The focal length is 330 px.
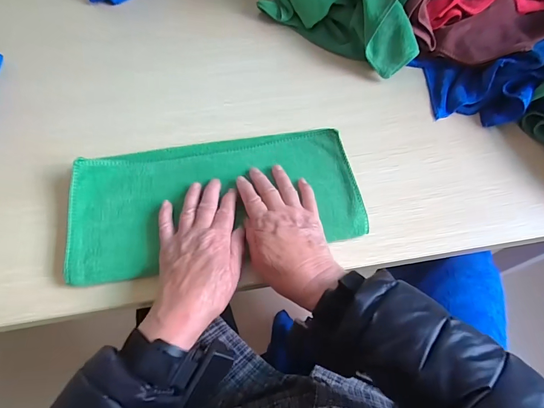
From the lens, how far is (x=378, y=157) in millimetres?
444

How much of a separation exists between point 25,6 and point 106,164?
40.2cm

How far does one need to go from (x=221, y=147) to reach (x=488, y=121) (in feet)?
1.25

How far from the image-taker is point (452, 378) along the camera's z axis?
0.23 metres

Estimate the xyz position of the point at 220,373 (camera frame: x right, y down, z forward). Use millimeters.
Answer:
(-49, 161, 316)

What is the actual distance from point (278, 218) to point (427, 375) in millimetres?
189

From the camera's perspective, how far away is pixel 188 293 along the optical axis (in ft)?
1.01

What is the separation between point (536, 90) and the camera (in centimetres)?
44.4

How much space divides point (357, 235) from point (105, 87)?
1.433 feet

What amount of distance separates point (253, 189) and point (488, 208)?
11.69 inches

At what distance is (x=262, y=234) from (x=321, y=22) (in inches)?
15.98

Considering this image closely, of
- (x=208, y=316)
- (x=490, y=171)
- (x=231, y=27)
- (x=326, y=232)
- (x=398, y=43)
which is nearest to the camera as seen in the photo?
(x=208, y=316)

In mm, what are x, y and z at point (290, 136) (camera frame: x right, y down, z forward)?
(25, -92, 447)

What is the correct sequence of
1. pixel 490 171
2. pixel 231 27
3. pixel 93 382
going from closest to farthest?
pixel 93 382 → pixel 490 171 → pixel 231 27

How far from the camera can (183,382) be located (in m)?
0.30

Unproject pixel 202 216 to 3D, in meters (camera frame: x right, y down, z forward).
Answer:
(-0.075, 0.014, 0.362)

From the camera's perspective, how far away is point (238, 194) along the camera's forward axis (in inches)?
15.36

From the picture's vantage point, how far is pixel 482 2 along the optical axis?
1.657 ft

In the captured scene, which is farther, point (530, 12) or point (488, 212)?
point (530, 12)

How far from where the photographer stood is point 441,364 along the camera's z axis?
0.24 m

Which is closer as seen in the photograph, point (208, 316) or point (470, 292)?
point (208, 316)

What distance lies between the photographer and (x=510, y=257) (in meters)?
0.90

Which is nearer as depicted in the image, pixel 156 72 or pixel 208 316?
pixel 208 316
